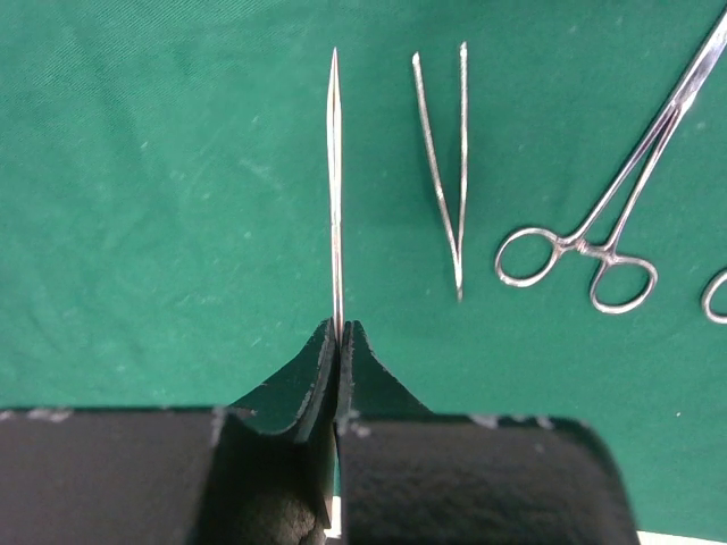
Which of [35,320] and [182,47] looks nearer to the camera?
[182,47]

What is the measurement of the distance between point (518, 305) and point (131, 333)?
7.97 inches

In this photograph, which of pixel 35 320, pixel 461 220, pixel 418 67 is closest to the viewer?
pixel 418 67

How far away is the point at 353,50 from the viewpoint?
0.15 m

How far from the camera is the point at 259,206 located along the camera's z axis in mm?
188

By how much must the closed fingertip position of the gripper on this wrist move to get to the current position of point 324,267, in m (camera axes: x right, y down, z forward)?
(-0.012, -0.022, 0.052)

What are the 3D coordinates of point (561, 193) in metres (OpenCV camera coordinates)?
(0.076, -0.032, 0.167)

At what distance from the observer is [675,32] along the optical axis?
13.5 cm

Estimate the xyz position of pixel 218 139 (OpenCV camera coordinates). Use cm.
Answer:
(-5.6, -5.4, 17.4)

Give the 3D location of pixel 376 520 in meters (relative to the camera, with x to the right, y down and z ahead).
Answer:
(0.001, 0.016, 0.028)

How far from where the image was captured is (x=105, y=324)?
0.24m

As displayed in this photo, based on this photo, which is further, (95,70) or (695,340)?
(695,340)

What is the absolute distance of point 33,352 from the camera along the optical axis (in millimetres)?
264

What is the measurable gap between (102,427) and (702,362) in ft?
0.80

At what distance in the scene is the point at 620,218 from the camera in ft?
0.55

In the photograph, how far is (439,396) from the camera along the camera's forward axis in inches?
9.34

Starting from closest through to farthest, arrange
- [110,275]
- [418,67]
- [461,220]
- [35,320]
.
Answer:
[418,67] → [461,220] → [110,275] → [35,320]

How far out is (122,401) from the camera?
279 millimetres

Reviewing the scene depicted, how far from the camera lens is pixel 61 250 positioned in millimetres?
218

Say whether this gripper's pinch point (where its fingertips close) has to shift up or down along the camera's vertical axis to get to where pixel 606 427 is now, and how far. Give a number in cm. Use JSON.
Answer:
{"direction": "down", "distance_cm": 6.2}

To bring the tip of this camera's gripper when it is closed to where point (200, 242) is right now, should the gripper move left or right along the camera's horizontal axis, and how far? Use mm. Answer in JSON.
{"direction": "left", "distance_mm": 68}

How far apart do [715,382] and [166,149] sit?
265mm

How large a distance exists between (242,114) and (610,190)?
0.14 m

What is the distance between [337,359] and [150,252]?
14.2 centimetres

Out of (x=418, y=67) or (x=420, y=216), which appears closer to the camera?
(x=418, y=67)

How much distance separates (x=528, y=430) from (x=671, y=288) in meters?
0.19

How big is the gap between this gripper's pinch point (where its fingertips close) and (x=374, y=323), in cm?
6.7
